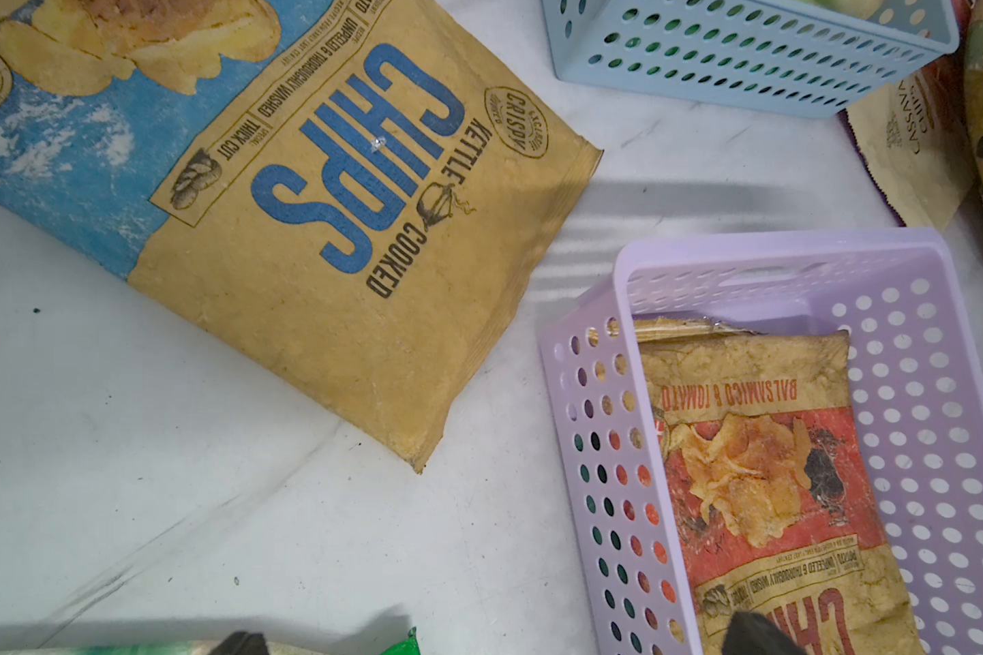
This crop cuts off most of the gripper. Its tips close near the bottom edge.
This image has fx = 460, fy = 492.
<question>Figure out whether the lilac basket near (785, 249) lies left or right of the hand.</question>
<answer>Easy: right.</answer>
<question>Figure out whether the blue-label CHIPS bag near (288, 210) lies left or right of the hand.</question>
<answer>Easy: left.</answer>
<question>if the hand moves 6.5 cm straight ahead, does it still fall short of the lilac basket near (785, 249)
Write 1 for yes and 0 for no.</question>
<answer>1</answer>
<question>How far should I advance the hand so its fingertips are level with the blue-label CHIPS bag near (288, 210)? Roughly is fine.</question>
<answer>Still 14 cm.</answer>
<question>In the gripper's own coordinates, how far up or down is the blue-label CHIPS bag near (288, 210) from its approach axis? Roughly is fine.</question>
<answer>Move the gripper 6 cm up.</answer>
